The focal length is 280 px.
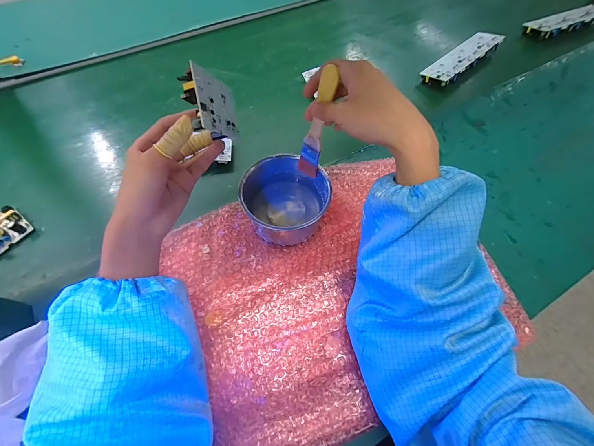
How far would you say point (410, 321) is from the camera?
0.291 metres

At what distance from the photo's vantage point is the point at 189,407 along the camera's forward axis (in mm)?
284

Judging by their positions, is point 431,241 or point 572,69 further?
point 572,69

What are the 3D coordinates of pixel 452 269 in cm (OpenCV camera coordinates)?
(14.5, 4.4, 26.0)

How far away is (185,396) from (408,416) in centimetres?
22.2

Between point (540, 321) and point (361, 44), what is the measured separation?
51.36 inches

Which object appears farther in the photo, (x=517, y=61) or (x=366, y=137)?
(x=517, y=61)

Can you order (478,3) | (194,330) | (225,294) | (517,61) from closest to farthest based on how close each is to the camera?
(194,330) → (225,294) → (517,61) → (478,3)

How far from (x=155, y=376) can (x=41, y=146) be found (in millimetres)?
525

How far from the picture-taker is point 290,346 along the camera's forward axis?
0.342 metres

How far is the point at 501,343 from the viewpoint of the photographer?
0.835 feet

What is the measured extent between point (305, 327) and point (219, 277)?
0.424 ft

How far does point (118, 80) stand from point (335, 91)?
0.536m

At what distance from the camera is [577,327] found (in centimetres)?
114.8

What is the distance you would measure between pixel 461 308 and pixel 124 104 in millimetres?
679

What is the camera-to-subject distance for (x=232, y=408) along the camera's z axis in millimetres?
315

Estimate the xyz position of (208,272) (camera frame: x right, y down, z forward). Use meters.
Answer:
(-0.119, 0.066, 0.375)

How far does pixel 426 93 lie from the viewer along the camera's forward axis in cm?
60.0

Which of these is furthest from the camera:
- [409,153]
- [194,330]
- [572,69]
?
[572,69]

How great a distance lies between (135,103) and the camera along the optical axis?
573 millimetres

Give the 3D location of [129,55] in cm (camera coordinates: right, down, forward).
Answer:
(-37.4, -37.3, 62.4)

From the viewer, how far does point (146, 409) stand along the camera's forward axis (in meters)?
0.241
